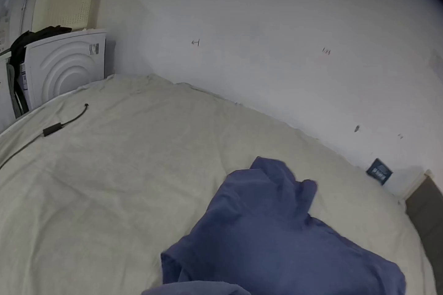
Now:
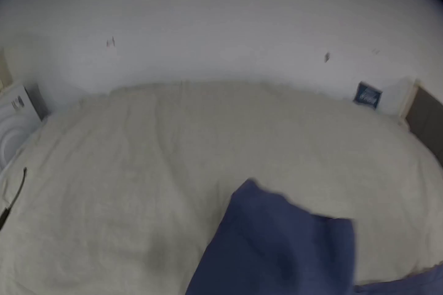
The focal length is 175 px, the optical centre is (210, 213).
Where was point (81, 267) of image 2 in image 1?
[133, 184]
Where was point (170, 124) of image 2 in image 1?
[224, 129]
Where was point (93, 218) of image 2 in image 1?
[154, 159]
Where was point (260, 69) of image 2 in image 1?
[299, 119]
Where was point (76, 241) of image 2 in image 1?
[133, 168]
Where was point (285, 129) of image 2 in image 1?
[300, 166]
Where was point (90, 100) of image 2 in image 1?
[158, 80]
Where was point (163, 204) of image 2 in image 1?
[209, 172]
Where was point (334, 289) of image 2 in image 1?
[304, 262]
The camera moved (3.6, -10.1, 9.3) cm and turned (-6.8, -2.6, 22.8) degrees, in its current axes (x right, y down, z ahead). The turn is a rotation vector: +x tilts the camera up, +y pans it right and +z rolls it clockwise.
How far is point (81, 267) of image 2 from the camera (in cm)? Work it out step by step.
Same point in image 1: (133, 184)
Lens distortion: too large to triangulate
Depth: about 18.5 cm
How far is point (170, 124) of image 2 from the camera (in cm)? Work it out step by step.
Same point in image 1: (224, 129)
Lens distortion: too large to triangulate
Depth: about 34.0 cm
